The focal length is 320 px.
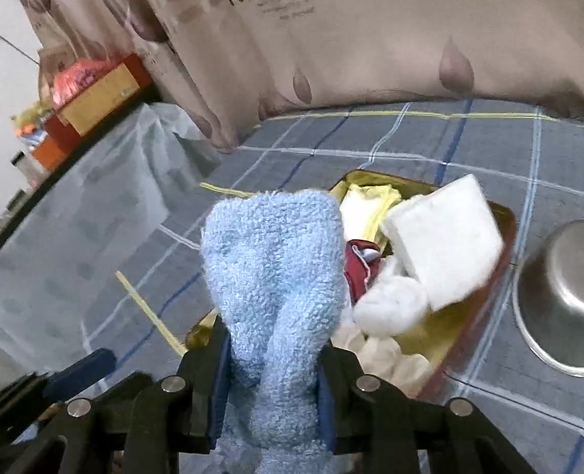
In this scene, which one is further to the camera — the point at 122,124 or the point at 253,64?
the point at 122,124

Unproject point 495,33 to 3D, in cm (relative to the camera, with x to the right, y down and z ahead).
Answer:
(26.0, -25.3, 27.0)

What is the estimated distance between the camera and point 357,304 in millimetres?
192

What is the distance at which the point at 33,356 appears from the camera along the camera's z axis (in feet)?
2.18

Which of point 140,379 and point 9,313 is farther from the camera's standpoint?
point 9,313

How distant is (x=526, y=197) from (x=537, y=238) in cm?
5.3

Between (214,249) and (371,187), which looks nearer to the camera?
(214,249)

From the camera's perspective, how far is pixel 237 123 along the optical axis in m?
0.66

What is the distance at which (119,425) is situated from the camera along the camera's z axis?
0.201 ft

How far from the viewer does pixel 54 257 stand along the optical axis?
71.1 centimetres

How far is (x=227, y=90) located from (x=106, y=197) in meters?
0.48

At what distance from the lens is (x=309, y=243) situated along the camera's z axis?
0.10m

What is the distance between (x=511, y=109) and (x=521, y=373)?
33.0cm

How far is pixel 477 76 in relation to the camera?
334 millimetres

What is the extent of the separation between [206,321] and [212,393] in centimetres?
19.8

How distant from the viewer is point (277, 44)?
1.626ft

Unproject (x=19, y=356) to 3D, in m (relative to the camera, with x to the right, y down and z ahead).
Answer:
(-0.809, 0.361, 0.631)
